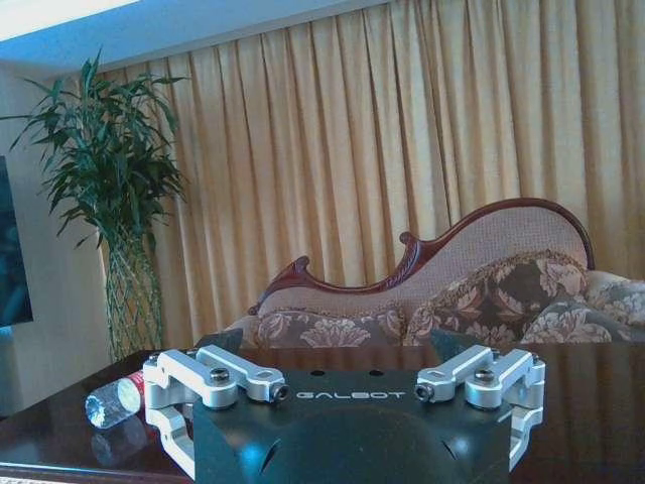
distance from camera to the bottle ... 2.1 feet
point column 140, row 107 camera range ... 8.7 feet
